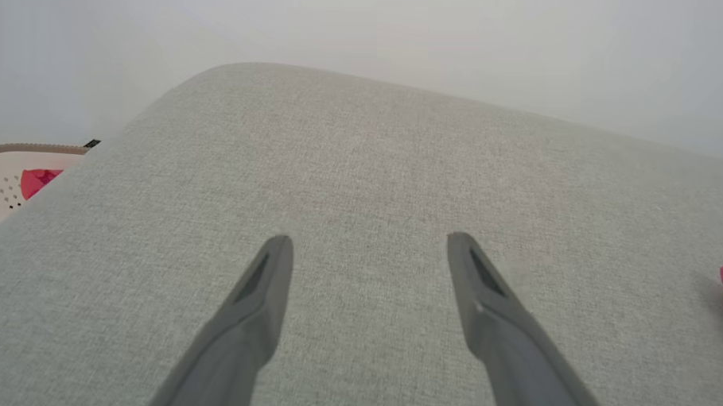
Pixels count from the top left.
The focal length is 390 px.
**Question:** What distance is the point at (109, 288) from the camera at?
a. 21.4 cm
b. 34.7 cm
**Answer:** a. 21.4 cm

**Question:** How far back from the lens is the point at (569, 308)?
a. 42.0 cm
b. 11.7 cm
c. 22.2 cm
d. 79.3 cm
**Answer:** c. 22.2 cm

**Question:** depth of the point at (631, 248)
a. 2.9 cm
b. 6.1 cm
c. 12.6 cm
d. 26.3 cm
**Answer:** d. 26.3 cm

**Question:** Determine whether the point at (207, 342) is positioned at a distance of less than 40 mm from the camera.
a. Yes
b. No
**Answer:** b. No

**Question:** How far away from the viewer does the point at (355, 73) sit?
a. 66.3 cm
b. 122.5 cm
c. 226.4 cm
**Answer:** a. 66.3 cm

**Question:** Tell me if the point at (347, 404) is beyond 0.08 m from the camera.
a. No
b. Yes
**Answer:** b. Yes

